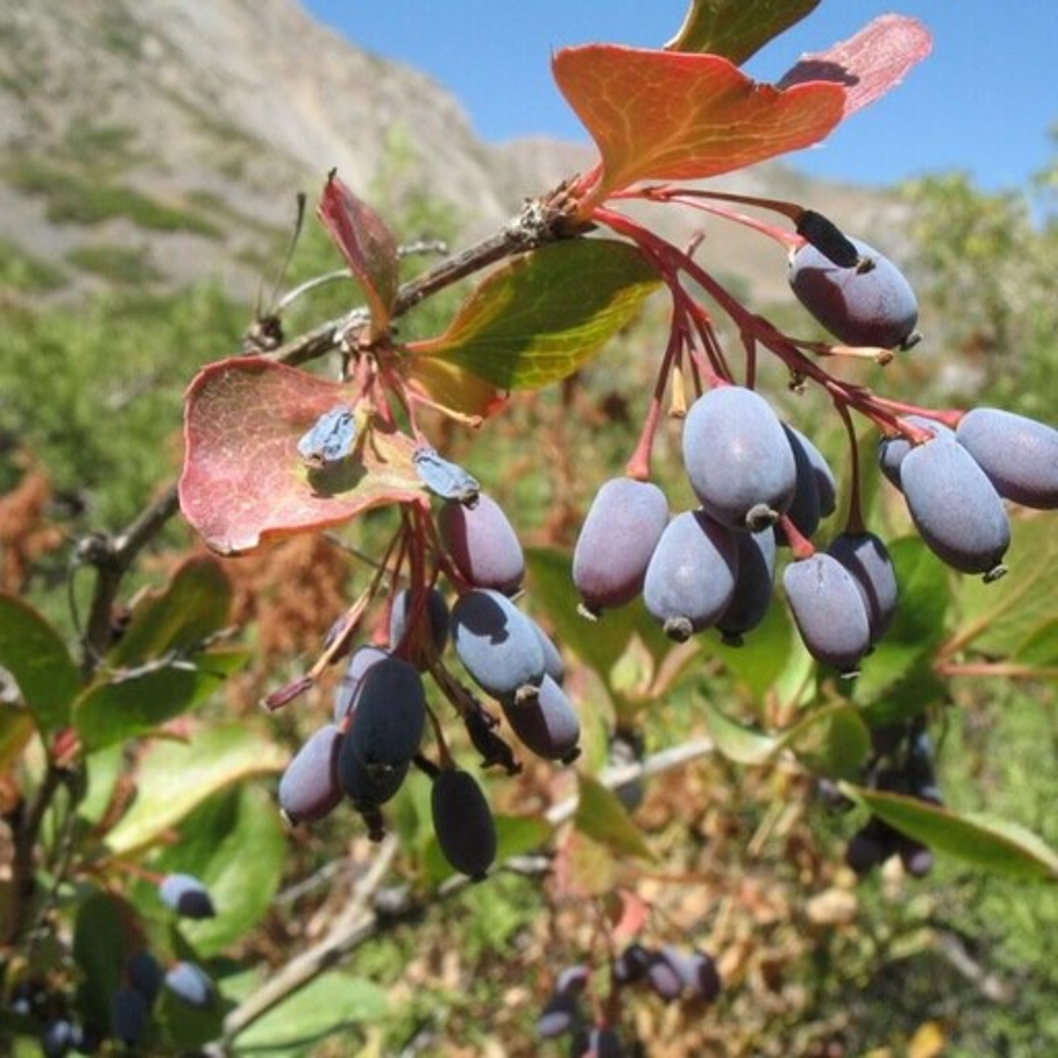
[request] Estimate depth: the ripe fruit at (738, 457). (Unit: cm) Roughly is fine.
[reply] 12 cm
[request] How far off is the leaf at (685, 114) from whoever took this picture? (Unit: cm) Roughly is fine.
[reply] 12 cm
[request] Any idea how far the leaf at (685, 114) is from the branch at (403, 904)? (Unit: cm) Roughly is fine.
[reply] 11 cm
[request] In this image, is the branch at (403, 904) over 41 cm away from the camera? Yes or no?
[reply] no
[request] camera to the spot at pixel (957, 546) distance pls
(Unit: cm) Roughly is fine.
[reply] 13 cm
